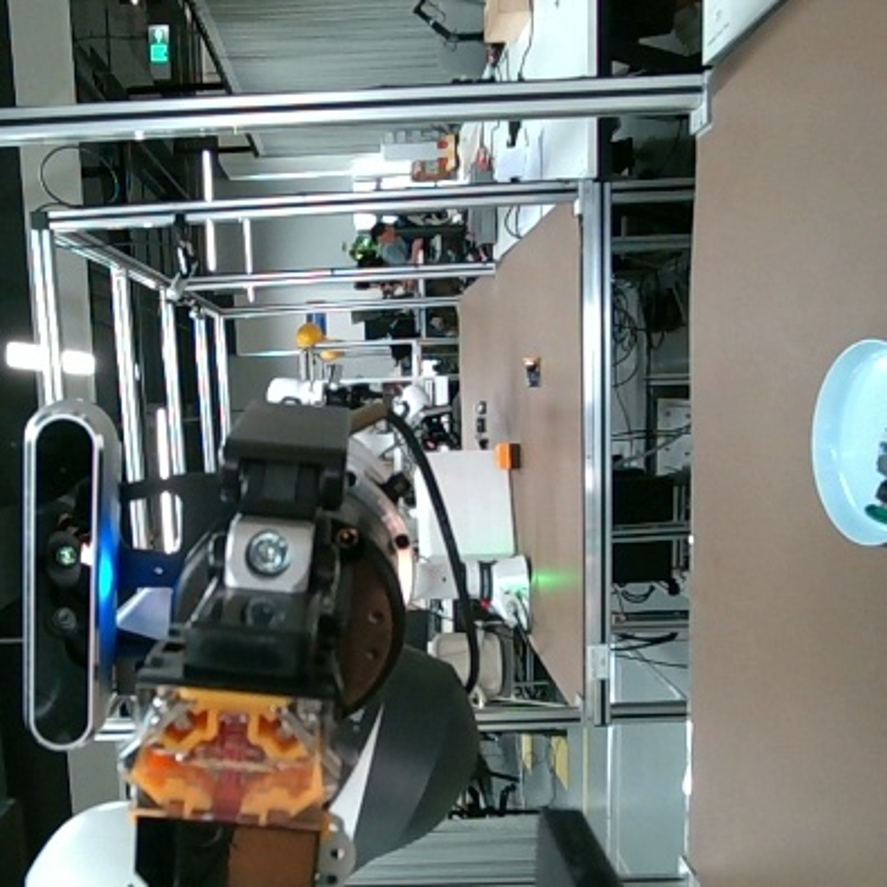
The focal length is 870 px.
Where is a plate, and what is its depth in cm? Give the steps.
Position in the image: (876, 399)
Edge pixels: (880, 341), (880, 543)
Size in pixels = 543 - 341 = 202 px
Real size: about 17.7 cm
Distance = focal length * real size / size in pixels = 870 * 17.7 / 202 = 76.2 cm
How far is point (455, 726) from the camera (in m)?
0.44
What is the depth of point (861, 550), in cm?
82.6
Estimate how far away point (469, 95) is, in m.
1.18
